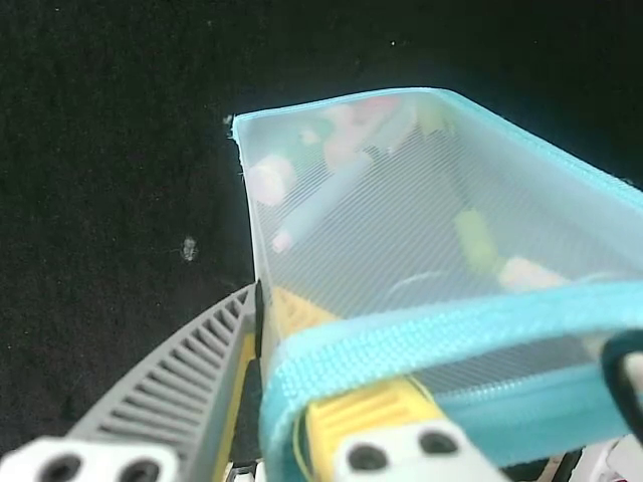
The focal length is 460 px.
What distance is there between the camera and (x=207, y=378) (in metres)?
0.091

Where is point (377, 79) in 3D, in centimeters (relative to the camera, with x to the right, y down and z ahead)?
(4.1, -9.6, 28.3)

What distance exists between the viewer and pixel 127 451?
0.071m

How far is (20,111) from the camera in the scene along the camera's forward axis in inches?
11.00

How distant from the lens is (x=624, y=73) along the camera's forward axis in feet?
0.934

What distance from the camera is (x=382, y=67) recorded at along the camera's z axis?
0.926ft

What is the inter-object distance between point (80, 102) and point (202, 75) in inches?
2.98

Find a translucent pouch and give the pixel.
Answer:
(402, 232)

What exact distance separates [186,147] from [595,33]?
0.263m

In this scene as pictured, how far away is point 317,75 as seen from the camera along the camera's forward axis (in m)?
0.281

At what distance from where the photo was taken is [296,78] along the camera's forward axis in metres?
0.281

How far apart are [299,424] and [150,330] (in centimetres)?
23.0

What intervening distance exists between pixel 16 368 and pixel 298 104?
0.243 meters

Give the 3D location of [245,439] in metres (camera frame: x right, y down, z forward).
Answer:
(-0.040, 0.127, 0.286)

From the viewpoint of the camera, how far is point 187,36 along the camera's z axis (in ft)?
0.914
